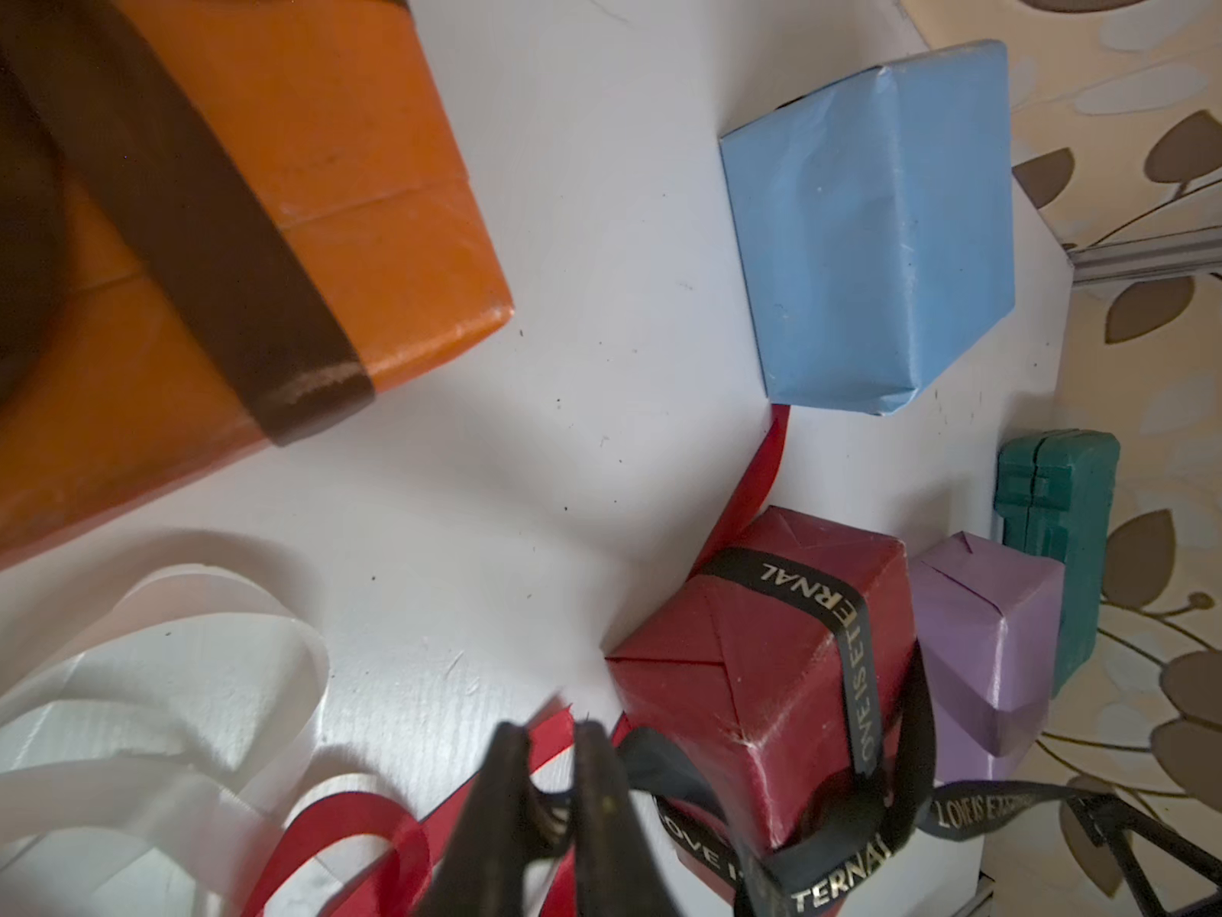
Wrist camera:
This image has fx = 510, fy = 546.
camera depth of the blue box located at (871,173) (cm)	21.0
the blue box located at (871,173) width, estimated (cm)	14.0
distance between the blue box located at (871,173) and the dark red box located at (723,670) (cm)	20.2
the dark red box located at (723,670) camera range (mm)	213
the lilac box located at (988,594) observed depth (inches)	13.7
